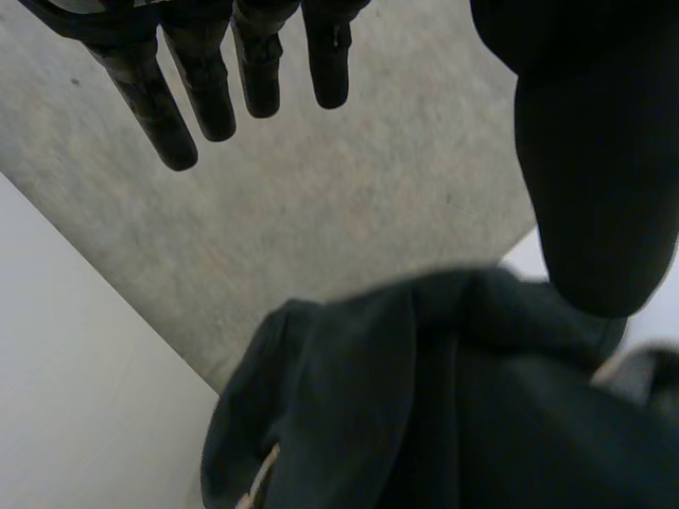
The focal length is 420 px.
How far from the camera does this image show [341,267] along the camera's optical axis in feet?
1.625

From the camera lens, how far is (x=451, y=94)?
0.495m

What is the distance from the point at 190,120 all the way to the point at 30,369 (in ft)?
0.942

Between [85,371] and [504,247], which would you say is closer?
[85,371]

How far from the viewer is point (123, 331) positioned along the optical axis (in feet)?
1.392

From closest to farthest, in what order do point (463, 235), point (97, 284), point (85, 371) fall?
point (85, 371), point (97, 284), point (463, 235)

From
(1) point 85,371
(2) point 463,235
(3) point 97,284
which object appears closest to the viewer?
(1) point 85,371

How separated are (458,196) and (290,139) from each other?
0.213 meters

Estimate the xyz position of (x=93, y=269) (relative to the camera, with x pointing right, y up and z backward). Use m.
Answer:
(-0.266, -0.013, -0.446)

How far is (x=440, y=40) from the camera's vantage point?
1.603 ft

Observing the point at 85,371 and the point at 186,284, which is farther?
the point at 186,284

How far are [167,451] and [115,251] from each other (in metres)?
0.223

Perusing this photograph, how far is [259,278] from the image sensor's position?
0.485m

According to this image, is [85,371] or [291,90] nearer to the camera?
[85,371]

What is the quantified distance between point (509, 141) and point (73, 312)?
514 mm

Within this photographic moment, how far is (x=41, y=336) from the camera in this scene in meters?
0.352

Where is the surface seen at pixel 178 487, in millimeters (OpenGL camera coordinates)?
(-143, -202, -364)

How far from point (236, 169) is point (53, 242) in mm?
202

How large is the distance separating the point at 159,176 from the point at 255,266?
14.6 centimetres

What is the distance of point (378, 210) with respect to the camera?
0.495 metres

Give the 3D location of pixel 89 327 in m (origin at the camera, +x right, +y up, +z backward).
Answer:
(-0.240, -0.066, -0.396)

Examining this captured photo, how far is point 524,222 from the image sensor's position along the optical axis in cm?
51.9

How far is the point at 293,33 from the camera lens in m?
0.467
